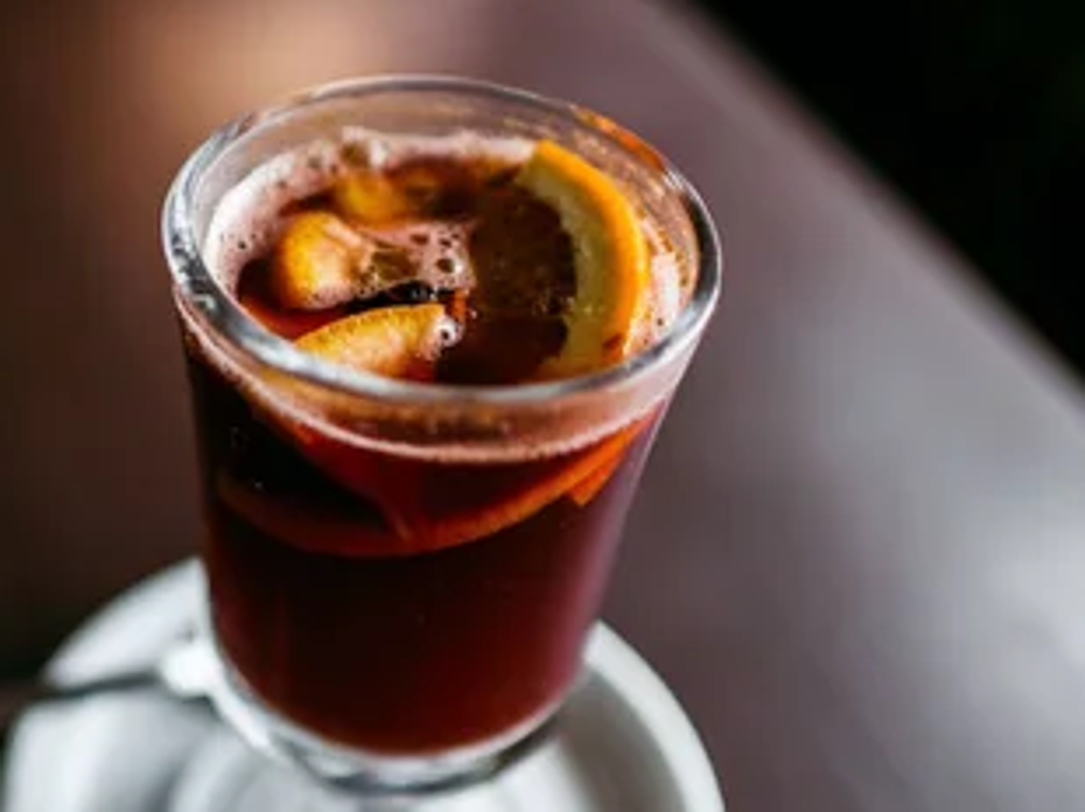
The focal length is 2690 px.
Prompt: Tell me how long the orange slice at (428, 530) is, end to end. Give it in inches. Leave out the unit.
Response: 2.4

